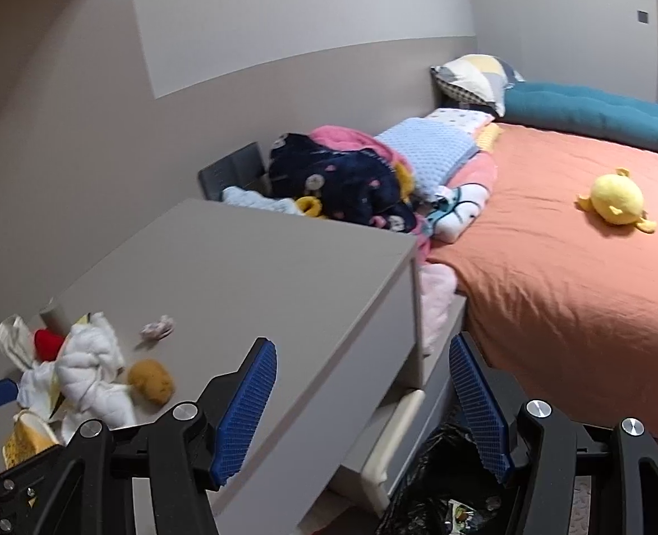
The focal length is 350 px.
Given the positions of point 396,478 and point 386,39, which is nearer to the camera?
point 396,478

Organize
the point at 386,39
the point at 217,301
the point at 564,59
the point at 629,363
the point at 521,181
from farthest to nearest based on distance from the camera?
the point at 564,59 → the point at 386,39 → the point at 521,181 → the point at 629,363 → the point at 217,301

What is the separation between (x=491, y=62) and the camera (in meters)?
1.56

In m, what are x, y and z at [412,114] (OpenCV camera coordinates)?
(0.377, -0.707, 1.454)

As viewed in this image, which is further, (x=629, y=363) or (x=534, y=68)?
(x=534, y=68)

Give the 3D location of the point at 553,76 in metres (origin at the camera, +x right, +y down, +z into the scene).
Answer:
(1.721, -1.502, 1.964)

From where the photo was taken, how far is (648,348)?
0.50 m

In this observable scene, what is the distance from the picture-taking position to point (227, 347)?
31.9cm

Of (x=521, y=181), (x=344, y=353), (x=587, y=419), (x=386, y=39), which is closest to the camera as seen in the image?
(x=344, y=353)

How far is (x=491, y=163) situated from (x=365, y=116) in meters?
0.47

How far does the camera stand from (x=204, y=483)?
6.5cm

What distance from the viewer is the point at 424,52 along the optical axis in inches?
55.65

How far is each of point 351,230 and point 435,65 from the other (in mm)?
1601

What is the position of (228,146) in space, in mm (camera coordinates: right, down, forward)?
(-233, -270, 724)

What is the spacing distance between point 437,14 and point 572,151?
3.560 feet

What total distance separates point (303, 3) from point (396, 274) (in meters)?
0.86

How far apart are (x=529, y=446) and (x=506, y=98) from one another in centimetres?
192.3

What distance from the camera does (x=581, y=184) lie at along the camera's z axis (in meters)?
0.95

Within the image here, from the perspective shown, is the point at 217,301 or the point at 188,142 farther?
the point at 188,142

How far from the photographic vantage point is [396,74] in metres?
1.26

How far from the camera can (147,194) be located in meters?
0.60

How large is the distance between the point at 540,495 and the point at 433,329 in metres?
0.64

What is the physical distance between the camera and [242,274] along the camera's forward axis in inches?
16.20
